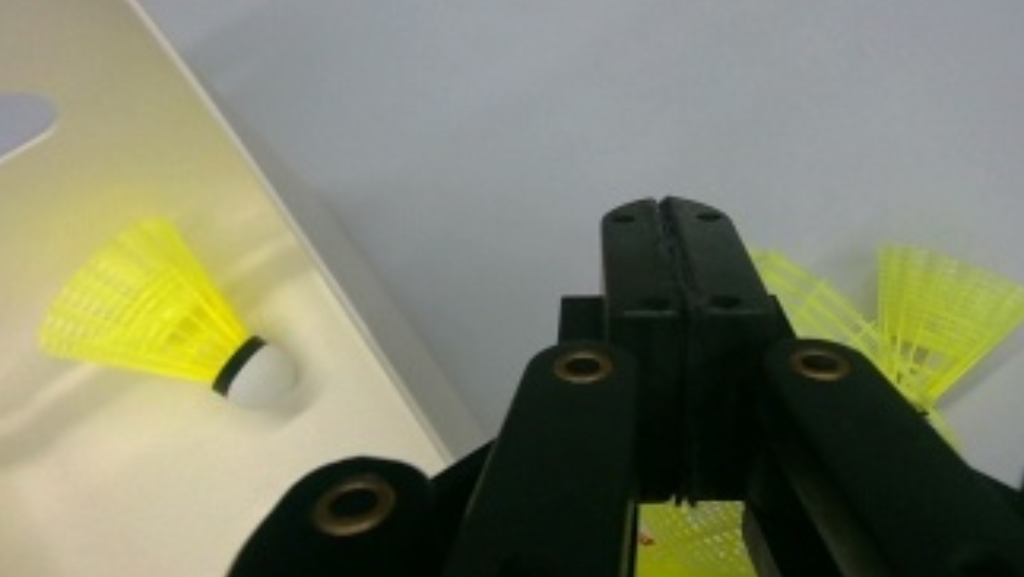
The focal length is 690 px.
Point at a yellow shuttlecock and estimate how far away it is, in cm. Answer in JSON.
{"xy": [955, 309], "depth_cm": 26.2}
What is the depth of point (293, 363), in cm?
29.1
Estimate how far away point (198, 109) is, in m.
0.239
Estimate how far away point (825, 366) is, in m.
0.081
